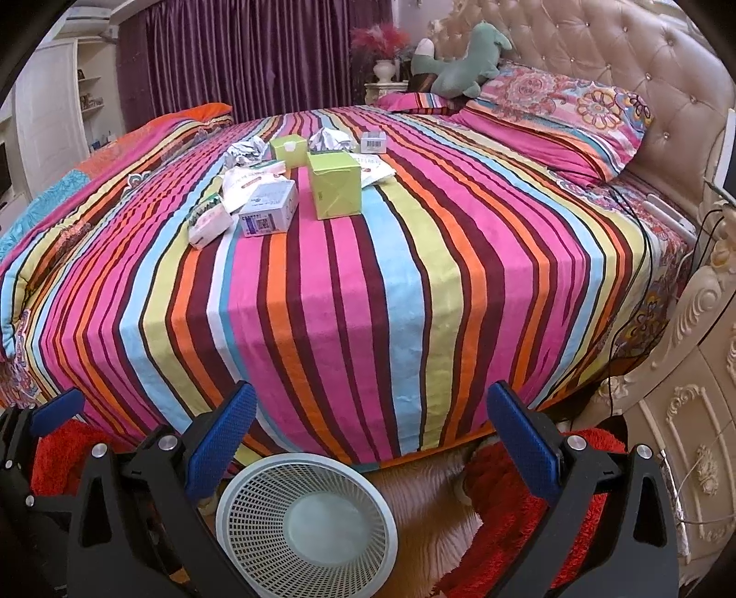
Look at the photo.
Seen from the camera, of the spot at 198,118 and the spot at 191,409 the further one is the spot at 198,118.
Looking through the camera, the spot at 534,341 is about 0.290 meters away.
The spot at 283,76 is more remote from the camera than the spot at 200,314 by 1.804 meters.
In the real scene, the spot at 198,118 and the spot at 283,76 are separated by 1.590 meters, point to point.
